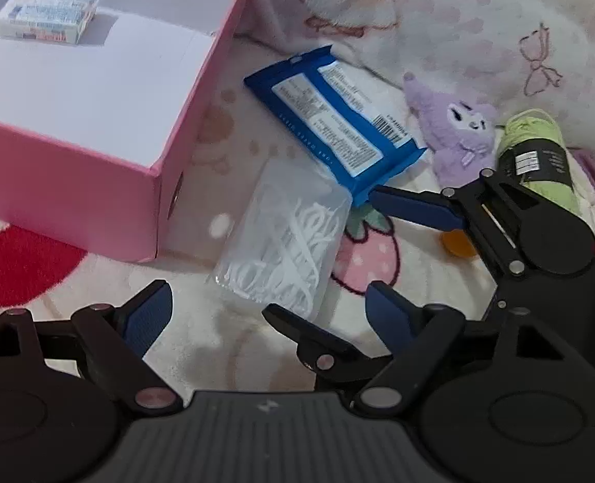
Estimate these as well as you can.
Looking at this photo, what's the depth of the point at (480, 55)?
30.0 cm
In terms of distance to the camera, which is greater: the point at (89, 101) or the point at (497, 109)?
the point at (497, 109)
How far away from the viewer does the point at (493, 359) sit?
7.5 cm
